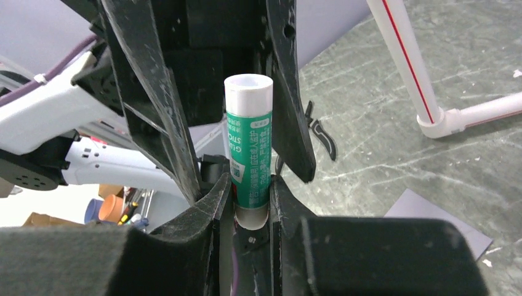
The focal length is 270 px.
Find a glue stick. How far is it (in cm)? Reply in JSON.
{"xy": [248, 87], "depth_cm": 10.1}
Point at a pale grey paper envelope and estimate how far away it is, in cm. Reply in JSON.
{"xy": [412, 206], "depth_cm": 37.2}
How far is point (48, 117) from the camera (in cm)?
29.3
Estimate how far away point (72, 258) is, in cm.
3.1
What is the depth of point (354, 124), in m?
0.492
